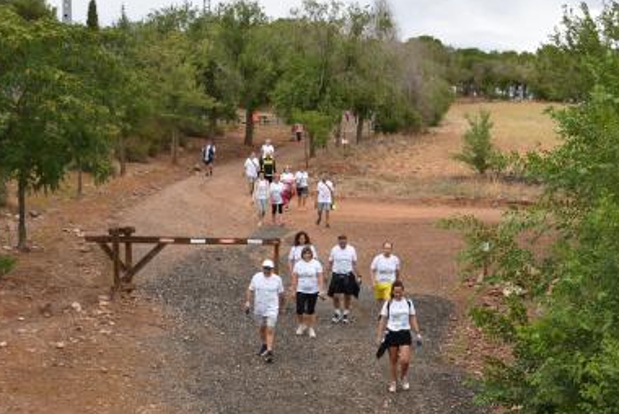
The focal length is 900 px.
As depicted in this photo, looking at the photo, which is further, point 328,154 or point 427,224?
point 328,154

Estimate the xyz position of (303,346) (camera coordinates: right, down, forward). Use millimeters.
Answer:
(-94, 2278, 14583)

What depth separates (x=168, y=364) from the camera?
1376 cm

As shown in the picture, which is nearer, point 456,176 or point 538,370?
point 538,370

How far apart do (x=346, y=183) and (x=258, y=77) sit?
1390cm

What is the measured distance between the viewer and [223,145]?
169 ft

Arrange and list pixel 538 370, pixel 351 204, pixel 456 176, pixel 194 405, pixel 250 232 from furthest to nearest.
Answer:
pixel 456 176, pixel 351 204, pixel 250 232, pixel 194 405, pixel 538 370

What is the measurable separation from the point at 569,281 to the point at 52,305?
1164 cm

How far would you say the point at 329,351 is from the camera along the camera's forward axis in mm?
14358

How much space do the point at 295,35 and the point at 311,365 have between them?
35.3m

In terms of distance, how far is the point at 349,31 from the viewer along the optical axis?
46.5m

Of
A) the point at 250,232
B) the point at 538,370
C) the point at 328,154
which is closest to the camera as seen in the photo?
the point at 538,370

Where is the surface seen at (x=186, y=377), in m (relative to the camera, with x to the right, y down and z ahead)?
(-1.83, 2.53, 13.17)

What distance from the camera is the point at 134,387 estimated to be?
12.6 m

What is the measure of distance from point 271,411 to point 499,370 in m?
4.11

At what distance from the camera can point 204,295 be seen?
59.2ft

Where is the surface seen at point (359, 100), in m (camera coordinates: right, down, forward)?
(2.56, -5.51, 46.58)

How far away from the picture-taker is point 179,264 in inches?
816

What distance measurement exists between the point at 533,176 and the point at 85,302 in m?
9.84

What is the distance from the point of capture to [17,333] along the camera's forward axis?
14068mm

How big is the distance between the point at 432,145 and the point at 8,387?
42.9 m

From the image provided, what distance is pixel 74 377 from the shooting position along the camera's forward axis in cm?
1264

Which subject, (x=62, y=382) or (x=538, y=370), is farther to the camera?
(x=62, y=382)
